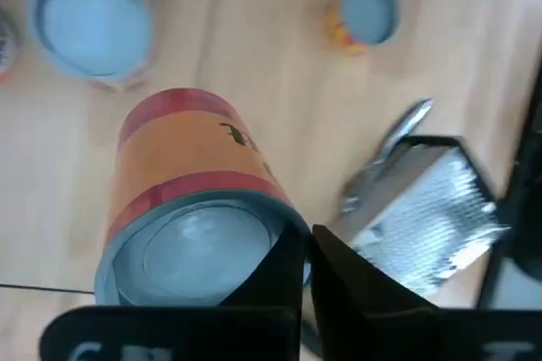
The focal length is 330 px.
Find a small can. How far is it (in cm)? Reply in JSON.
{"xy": [363, 14], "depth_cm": 31.5}
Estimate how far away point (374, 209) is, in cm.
31.7
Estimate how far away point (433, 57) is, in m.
0.373
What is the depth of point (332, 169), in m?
0.352
